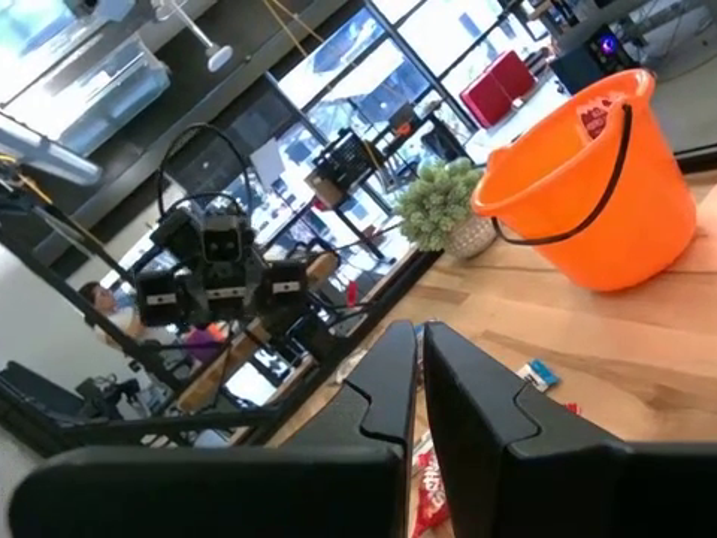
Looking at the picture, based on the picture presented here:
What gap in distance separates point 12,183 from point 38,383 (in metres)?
1.451

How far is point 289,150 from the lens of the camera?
4.583 m

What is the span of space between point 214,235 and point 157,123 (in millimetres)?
4440

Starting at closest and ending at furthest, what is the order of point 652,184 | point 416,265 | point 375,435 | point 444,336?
1. point 375,435
2. point 444,336
3. point 652,184
4. point 416,265

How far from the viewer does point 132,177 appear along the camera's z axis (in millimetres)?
4442

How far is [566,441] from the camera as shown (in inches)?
2.29

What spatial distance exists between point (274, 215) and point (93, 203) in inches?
62.07

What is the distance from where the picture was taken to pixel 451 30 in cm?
464.0

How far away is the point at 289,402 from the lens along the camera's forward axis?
78.6cm

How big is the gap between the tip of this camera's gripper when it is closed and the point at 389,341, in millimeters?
19

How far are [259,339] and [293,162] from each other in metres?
3.104

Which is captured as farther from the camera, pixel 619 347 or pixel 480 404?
pixel 619 347

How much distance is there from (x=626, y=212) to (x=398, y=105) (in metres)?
4.578

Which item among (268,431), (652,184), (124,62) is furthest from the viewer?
(124,62)

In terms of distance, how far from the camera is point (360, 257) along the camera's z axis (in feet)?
14.936

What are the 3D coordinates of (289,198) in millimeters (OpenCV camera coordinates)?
(-645, -666, 4600)

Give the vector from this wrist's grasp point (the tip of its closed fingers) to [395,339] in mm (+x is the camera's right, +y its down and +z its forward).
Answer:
(-9, -4, -15)

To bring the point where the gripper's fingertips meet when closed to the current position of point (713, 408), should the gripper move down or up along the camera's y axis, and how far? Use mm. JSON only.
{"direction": "down", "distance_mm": 61}

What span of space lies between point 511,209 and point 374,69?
4.647m

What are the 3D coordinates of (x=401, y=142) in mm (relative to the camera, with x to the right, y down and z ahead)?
(412, -1211, 4647)

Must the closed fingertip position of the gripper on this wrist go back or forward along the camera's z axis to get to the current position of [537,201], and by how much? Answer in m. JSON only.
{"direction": "forward", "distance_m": 0.240}

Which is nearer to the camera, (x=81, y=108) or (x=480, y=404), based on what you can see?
(x=480, y=404)

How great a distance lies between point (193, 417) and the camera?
0.764m

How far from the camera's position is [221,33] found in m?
4.492

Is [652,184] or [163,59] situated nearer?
[652,184]

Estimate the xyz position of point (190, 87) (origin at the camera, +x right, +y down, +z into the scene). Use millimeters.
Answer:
(-1535, -1664, 4513)

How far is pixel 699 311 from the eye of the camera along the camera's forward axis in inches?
12.66
